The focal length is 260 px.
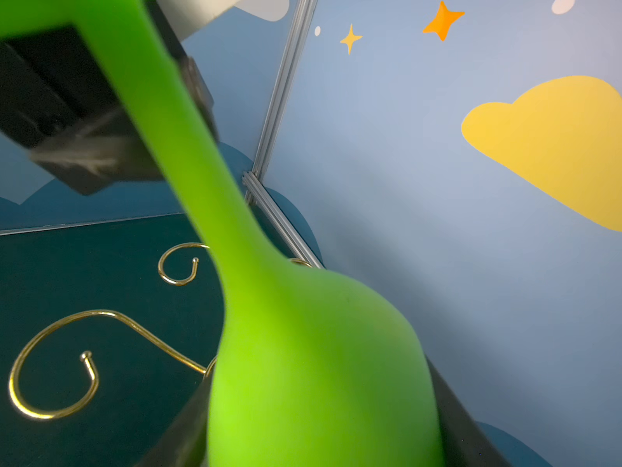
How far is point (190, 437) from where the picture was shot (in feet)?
0.21

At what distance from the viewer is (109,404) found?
1.386 ft

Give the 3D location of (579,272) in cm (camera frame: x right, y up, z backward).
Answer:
(36.0, -4.9, -35.3)

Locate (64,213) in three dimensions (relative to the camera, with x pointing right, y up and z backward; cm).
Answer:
(-59.7, 4.7, -64.0)

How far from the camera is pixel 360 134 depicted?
22.48 inches

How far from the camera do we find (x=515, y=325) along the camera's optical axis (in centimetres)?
42.1

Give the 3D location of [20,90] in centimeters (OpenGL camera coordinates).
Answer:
(-9.4, 4.3, -8.3)

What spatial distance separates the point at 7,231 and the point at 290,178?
63.5cm

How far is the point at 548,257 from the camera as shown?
37.3cm

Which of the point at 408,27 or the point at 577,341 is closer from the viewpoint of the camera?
the point at 577,341

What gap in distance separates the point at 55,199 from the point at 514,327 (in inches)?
37.65

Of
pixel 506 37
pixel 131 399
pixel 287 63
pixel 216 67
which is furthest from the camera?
pixel 287 63

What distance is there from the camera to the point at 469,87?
403 millimetres

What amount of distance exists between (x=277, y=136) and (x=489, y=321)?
678mm

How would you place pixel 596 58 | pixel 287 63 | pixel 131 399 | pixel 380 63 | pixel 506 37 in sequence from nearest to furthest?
pixel 596 58, pixel 506 37, pixel 131 399, pixel 380 63, pixel 287 63

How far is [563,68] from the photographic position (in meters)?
0.32

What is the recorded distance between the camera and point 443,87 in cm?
43.0

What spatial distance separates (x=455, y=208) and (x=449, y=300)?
0.16 m

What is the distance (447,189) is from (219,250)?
48.0 centimetres

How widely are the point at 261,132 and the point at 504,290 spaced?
70.7 cm

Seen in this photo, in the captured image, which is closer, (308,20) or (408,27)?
(408,27)

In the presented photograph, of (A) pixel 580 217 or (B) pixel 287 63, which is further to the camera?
(B) pixel 287 63

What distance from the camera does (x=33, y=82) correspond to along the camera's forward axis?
84 millimetres
